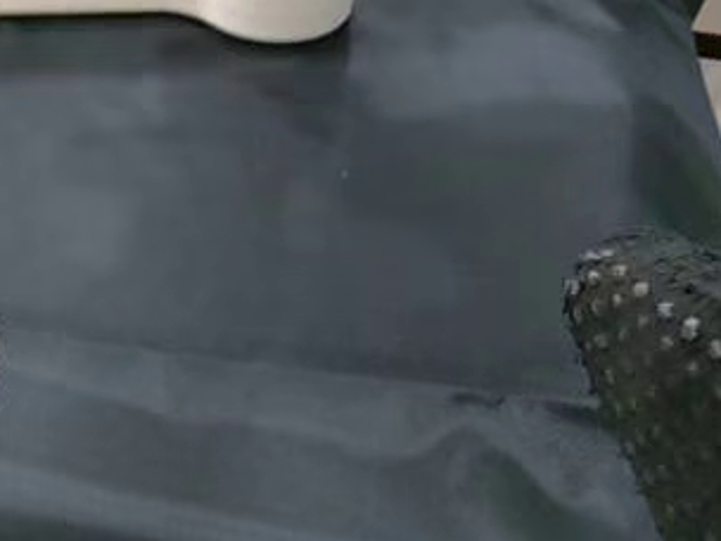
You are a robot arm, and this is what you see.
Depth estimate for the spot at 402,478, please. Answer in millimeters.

roughly 216 millimeters

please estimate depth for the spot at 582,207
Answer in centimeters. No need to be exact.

roughly 28 centimeters

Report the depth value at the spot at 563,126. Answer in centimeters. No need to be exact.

roughly 30 centimeters

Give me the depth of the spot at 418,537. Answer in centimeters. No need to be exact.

roughly 21 centimeters

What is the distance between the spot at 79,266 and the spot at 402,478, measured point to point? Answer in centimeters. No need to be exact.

roughly 9 centimeters

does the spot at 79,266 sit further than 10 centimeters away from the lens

yes

